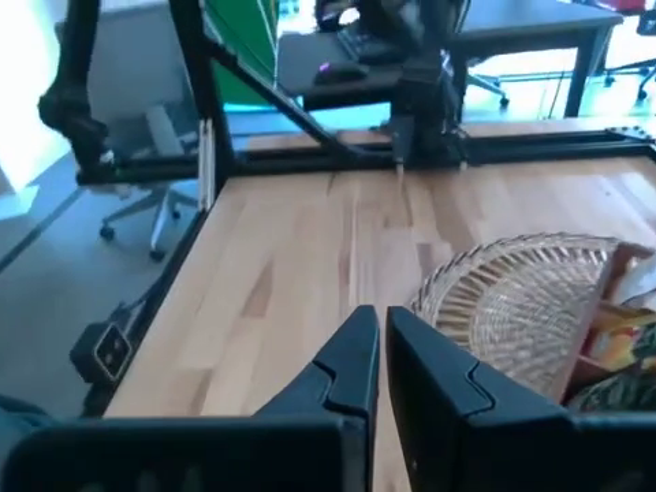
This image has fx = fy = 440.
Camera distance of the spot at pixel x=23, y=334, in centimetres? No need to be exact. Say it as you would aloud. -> one hundred sixty-nine centimetres
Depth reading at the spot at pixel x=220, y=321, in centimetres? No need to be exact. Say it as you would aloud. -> fifty centimetres
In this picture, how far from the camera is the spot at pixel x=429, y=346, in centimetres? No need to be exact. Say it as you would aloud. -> eight centimetres
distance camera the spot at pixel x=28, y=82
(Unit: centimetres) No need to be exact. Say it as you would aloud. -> two hundred seventy-six centimetres
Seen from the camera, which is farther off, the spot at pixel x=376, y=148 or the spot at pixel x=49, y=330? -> the spot at pixel x=49, y=330
